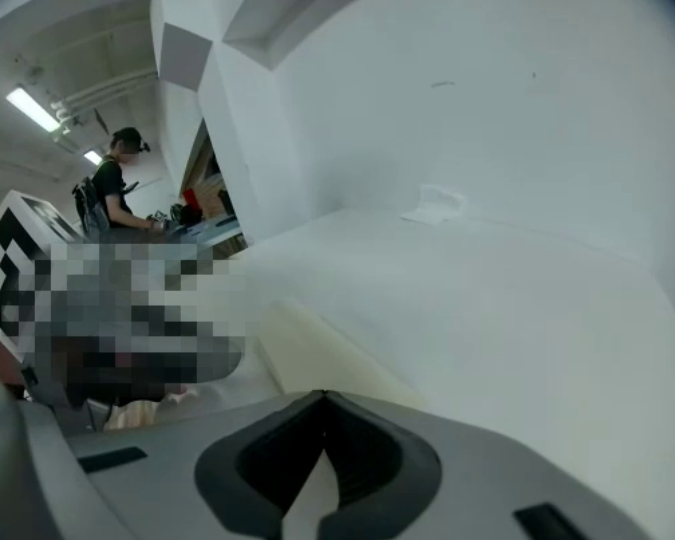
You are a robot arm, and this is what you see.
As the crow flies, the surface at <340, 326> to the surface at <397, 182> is 44 centimeters.
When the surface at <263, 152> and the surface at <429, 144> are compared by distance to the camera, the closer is the surface at <429, 144>.
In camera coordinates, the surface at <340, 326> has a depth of 20 centimeters.
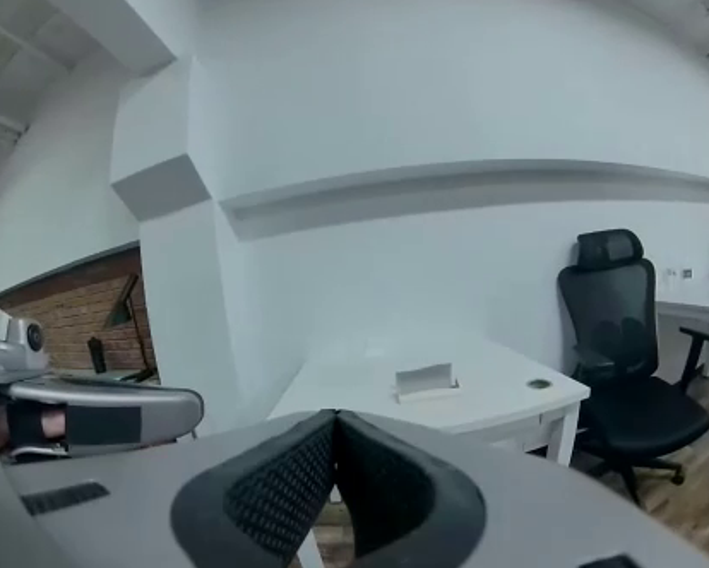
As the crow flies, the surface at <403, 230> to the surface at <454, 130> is 44 centimeters.
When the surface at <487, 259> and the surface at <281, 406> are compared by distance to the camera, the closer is the surface at <281, 406>.
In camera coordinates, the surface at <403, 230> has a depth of 104 centimeters.
